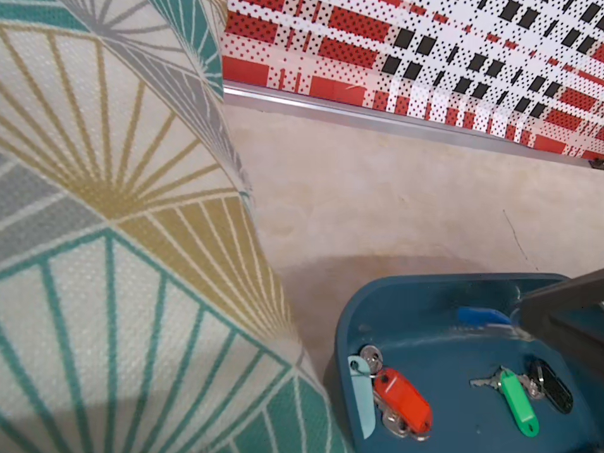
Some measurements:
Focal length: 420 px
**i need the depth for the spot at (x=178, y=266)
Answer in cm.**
15.5 centimeters

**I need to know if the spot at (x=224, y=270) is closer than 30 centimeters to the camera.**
Yep

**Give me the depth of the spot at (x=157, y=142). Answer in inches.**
7.0 inches

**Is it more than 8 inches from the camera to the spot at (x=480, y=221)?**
Yep

